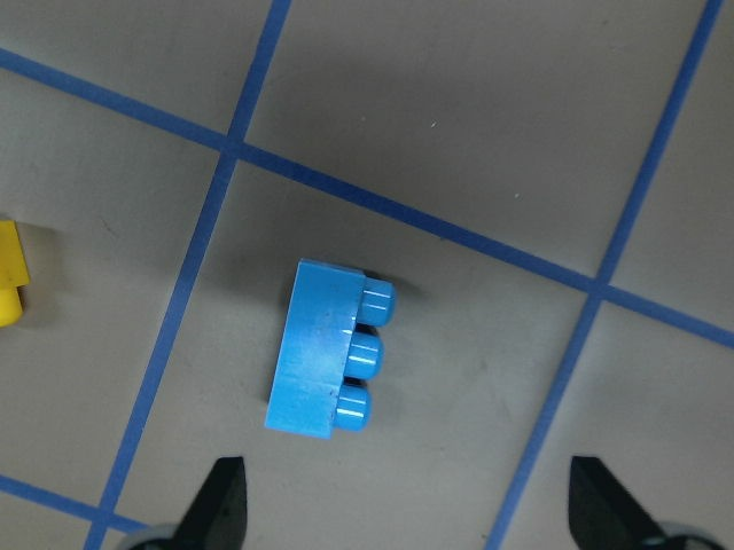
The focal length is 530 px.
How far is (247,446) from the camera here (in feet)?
1.066

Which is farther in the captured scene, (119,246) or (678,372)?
(678,372)

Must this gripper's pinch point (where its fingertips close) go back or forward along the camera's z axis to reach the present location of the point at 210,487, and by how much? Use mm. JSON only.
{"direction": "back", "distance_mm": 33}

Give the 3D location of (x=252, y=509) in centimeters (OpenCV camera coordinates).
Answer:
(-7.3, 14.4, 33.0)

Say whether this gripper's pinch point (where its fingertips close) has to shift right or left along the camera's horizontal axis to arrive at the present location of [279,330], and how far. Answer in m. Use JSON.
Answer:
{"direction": "left", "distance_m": 0.067}

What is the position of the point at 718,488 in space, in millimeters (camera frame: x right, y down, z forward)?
(228, 139, 347)

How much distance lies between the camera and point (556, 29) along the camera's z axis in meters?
0.310

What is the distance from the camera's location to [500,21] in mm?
307

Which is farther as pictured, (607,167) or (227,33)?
(607,167)

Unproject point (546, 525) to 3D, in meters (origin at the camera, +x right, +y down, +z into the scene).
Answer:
(0.114, 0.160, 0.342)

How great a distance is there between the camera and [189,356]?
1.039 feet

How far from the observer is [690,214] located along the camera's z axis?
12.82 inches

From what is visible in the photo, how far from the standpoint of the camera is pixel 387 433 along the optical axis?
1.081ft

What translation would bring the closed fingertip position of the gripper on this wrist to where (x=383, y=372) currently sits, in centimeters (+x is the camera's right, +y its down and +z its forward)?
(-0.4, 0.1, 16.5)

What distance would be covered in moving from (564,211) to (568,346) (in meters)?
0.084

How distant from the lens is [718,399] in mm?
340

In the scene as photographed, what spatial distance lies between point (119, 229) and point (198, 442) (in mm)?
135

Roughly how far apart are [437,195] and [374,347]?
97 millimetres

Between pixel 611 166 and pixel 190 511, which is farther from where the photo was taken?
pixel 611 166

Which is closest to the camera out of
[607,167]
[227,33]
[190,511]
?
[190,511]

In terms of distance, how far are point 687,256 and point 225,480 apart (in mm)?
311

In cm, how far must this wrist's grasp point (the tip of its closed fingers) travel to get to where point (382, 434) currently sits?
17.4

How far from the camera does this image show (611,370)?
0.333m

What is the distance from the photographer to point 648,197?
1.059ft

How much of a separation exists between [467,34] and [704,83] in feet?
0.482

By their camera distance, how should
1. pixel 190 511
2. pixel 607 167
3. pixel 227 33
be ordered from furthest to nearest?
pixel 607 167 → pixel 227 33 → pixel 190 511

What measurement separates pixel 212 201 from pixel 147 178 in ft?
0.126
